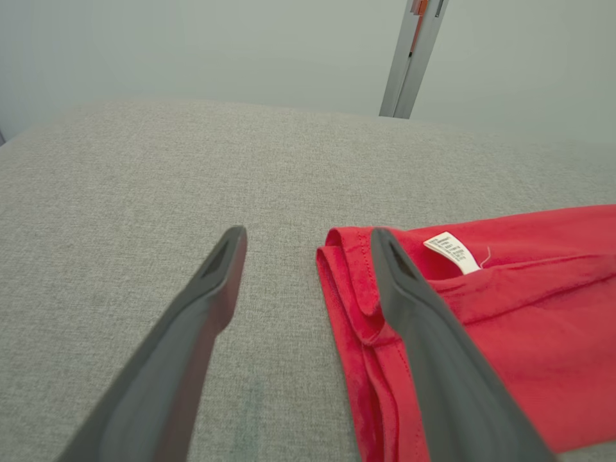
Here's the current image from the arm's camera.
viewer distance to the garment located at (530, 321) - 7 in.
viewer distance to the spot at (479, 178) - 12 in.
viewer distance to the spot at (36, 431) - 5 in.
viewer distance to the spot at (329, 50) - 25 in.
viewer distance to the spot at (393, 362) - 6 in.
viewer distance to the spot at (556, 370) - 7 in.
